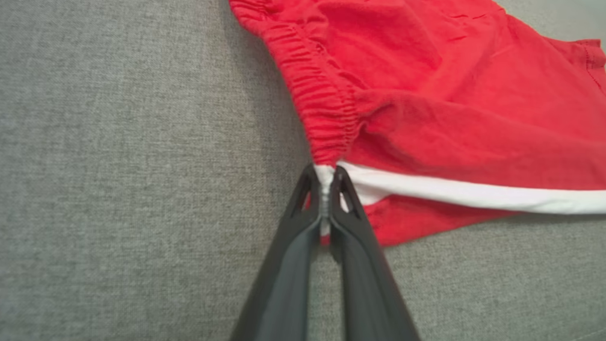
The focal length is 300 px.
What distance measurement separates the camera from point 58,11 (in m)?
0.128

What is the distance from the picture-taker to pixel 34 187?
97 mm

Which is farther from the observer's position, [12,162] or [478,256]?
[478,256]

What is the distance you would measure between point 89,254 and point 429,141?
143 millimetres

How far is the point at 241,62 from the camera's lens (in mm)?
139

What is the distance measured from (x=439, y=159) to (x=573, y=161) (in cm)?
10.2

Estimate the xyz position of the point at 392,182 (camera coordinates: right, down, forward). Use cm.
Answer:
(3.9, 0.5, 12.8)

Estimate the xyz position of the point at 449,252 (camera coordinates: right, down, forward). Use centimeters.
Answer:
(6.6, 3.7, 12.9)

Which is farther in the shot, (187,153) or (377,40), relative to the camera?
(377,40)

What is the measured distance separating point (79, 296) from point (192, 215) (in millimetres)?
39

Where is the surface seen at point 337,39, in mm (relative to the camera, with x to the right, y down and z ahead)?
(20, -74, 162)

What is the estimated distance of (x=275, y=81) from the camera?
13.9 cm

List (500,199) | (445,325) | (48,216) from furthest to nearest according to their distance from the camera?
(500,199), (445,325), (48,216)

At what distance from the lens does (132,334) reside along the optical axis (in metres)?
0.088

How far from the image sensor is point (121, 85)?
0.119m

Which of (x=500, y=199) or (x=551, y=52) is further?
(x=551, y=52)

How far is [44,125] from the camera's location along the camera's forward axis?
0.105m

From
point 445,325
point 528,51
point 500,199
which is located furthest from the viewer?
point 528,51

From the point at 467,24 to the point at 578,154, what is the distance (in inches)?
4.47

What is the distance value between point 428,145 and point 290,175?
70 mm

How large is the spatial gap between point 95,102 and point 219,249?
0.244 ft

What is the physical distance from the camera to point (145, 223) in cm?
10.1

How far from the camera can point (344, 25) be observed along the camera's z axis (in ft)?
0.540
